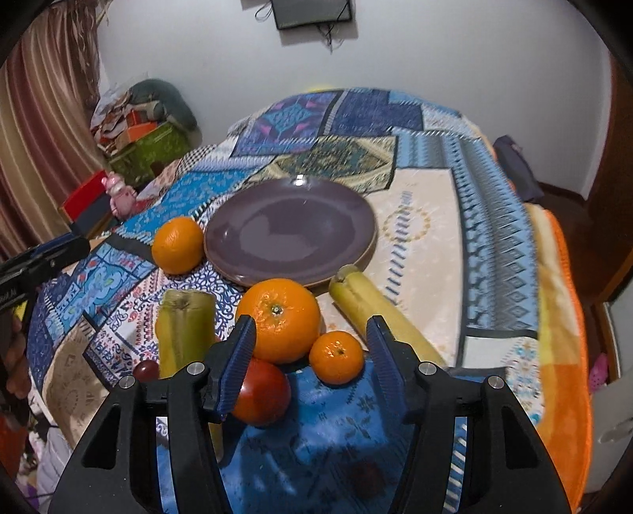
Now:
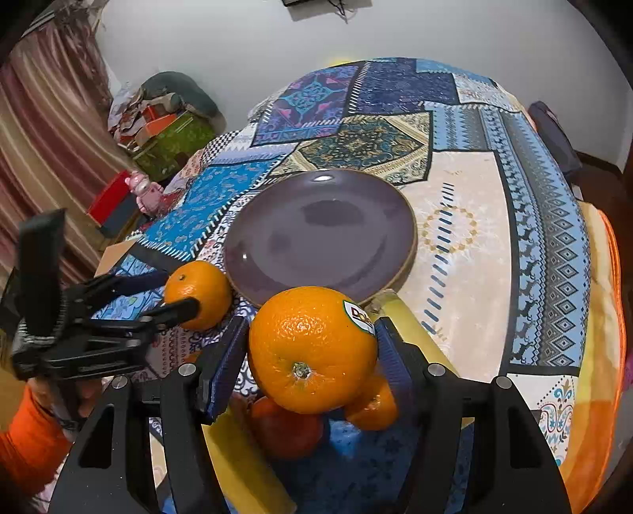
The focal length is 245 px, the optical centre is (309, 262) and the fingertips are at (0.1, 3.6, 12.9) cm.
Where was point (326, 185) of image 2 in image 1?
[300, 188]
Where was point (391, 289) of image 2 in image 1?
[354, 265]
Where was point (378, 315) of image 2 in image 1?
[345, 283]
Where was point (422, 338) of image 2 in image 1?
[387, 309]
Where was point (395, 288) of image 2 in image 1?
[358, 266]
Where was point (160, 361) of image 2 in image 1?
[134, 333]
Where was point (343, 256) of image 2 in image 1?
[313, 244]
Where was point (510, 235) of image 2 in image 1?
[459, 227]
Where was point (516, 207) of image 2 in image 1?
[465, 207]
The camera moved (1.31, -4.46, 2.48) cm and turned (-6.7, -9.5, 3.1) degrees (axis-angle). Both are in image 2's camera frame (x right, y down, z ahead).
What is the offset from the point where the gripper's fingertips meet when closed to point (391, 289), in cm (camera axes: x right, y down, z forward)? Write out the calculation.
Match in image 1: (354, 265)
Lens distortion: small
Corrected for the turn = (354, 265) rotated by (6.7, 9.5, -3.1) degrees = (397, 232)
Parallax in y = 232 - 289 = -57 px
Pixels from centre = 232 - 262 = -30 px
Depth = (focal length * move down - pixels from centre * move ahead) / parallax = (245 * (-4.46) - (-30) * 2.48) / (-57) = (-1092.7 - (-74.4)) / (-57) = -1018.3 / (-57) = 17.9 cm
Right of the camera ~ 6.3 cm
Down from the camera ~ 2.1 cm
From the fingertips = (right, down, depth) - fingertips = (6.3, 2.1, 17.9) - (0.1, 3.6, 12.9) = (6.2, -1.5, 5.0) cm
Is that point where the fingertips would close? no
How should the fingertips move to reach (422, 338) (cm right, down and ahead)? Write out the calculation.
Match in image 1: (387, 309)
Lens distortion: too large to triangulate
Depth by eye ~ 13.9 cm
Right of the camera ~ 7.2 cm
Down from the camera ~ 4.9 cm
From the fingertips = (right, down, depth) - fingertips = (7.2, 4.9, 13.9) - (0.1, 3.6, 12.9) = (7.1, 1.3, 1.0) cm
Is that point where the fingertips would close? no
